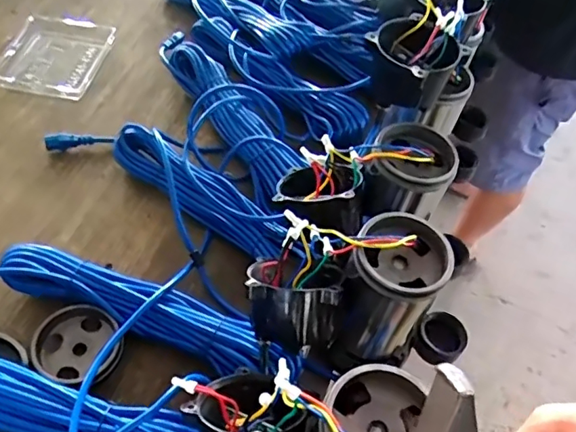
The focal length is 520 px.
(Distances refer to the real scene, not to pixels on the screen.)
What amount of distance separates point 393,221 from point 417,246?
35 mm

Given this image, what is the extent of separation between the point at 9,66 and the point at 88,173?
277mm

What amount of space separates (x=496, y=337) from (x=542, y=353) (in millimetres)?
149

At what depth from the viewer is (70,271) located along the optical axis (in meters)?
0.581

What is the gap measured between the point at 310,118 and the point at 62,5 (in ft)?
1.741

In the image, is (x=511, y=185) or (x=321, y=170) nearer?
(x=321, y=170)

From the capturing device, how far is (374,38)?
587 millimetres

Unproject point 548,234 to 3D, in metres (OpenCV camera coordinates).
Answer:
(0.942, 0.067, 1.892)

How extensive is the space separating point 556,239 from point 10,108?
178.3cm

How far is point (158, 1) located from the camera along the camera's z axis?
39.91 inches

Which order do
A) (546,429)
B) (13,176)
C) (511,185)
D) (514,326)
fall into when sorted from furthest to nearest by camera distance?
(514,326)
(511,185)
(13,176)
(546,429)

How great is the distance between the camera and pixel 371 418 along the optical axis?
0.406 m

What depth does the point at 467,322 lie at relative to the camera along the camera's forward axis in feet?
5.338

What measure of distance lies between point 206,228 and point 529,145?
3.146 feet

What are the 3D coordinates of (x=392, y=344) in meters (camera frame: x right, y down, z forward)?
(0.116, 0.144, 0.585)

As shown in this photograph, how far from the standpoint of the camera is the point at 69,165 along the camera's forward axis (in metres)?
0.752

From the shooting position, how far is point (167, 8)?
3.305 ft

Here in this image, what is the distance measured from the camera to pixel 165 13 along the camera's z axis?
3.304 ft

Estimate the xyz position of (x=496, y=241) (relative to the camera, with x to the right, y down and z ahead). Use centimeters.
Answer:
(71.5, 8.7, 179.6)

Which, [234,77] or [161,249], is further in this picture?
[234,77]

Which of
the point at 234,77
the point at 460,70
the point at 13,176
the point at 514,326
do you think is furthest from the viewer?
the point at 514,326

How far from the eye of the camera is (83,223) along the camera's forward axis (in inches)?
27.00

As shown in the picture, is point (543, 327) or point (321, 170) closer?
point (321, 170)
